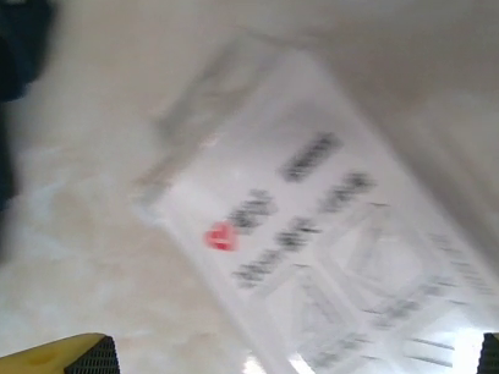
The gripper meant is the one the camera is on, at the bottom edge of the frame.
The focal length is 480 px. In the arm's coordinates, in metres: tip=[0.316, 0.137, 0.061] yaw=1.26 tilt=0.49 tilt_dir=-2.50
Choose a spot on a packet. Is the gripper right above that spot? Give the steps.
Packet: pixel (357, 281)
Going straight down, the gripper lands at: (368, 270)
Gap right in the picture: about -0.003 m
Gap up in the picture: about -0.004 m
Picture right, in the arm's axes = (cos(yaw), sin(yaw)) = (cos(1.26), sin(1.26)) = (0.306, 0.952)
Picture up, in the arm's axes = (-sin(yaw), cos(yaw)) = (-0.952, 0.306)
Move = gap right * picture right + gap up * picture up = -0.003 * (0.306, 0.952) + (-0.004) * (-0.952, 0.306) = (0.003, -0.004) m
Goal = tip + move = (0.316, 0.137) + (0.003, -0.004) = (0.319, 0.133) m
Distance to move = sqrt(0.003^2 + (-0.004)^2) = 0.005 m
Lined up (within 0.02 m)? 0.005 < 0.02, so yes
